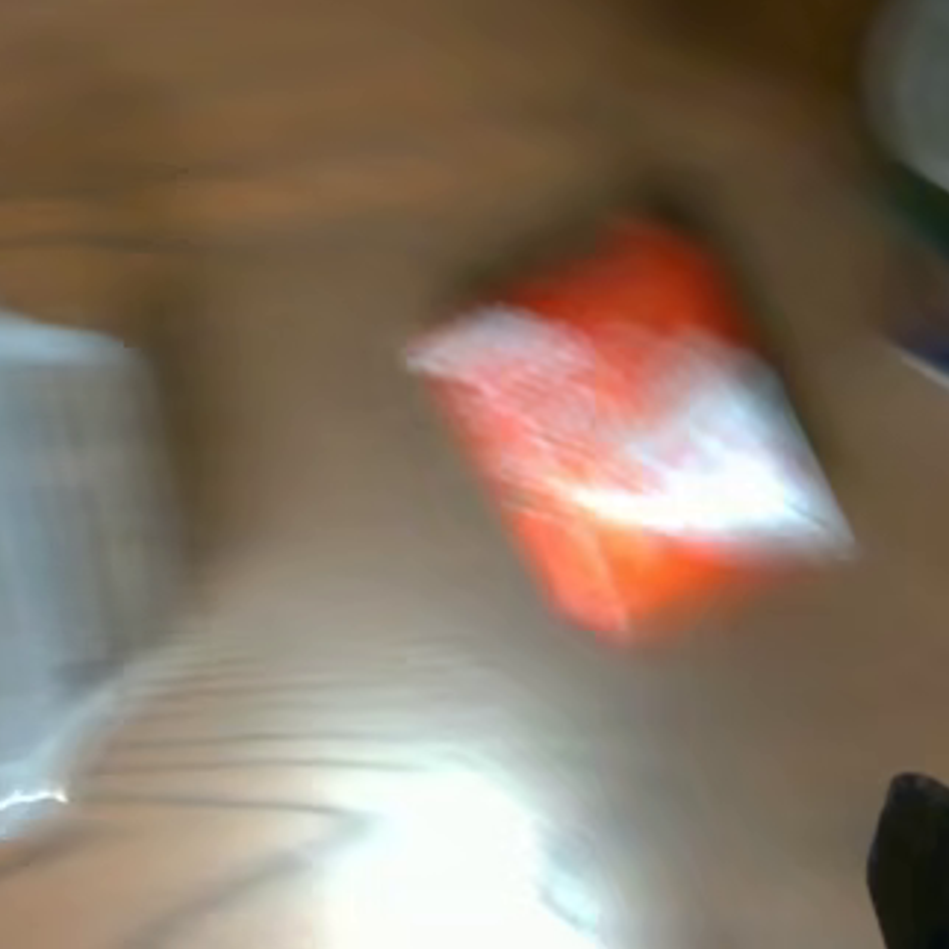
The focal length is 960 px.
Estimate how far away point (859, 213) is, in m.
0.25
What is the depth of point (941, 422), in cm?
25.6
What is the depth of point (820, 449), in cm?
26.3
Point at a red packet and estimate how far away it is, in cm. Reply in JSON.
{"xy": [605, 387], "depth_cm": 23.8}
